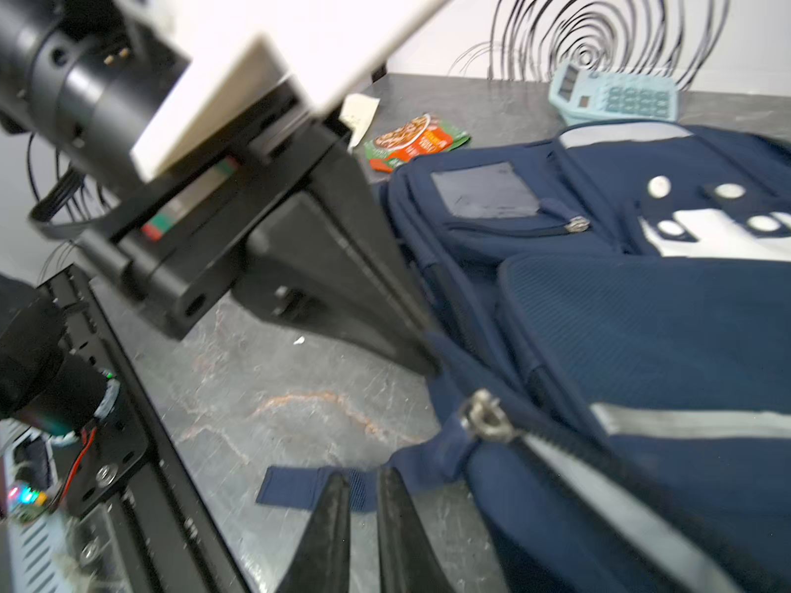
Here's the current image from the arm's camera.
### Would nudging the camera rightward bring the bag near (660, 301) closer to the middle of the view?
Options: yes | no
yes

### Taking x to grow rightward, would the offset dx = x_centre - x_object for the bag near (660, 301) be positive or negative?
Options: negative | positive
negative

